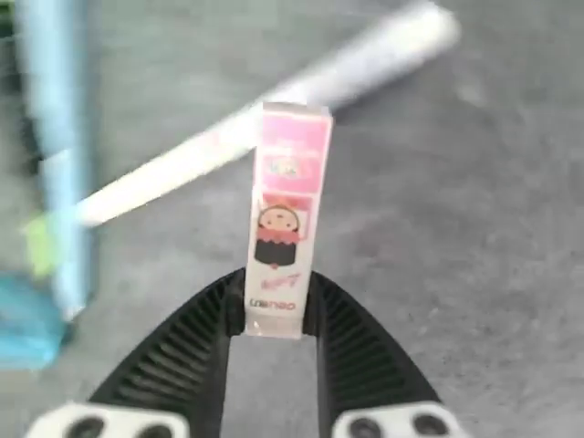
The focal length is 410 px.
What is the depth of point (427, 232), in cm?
16.6
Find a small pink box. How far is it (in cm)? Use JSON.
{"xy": [293, 148], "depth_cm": 9.3}
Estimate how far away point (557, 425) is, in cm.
20.2
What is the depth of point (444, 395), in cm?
19.6
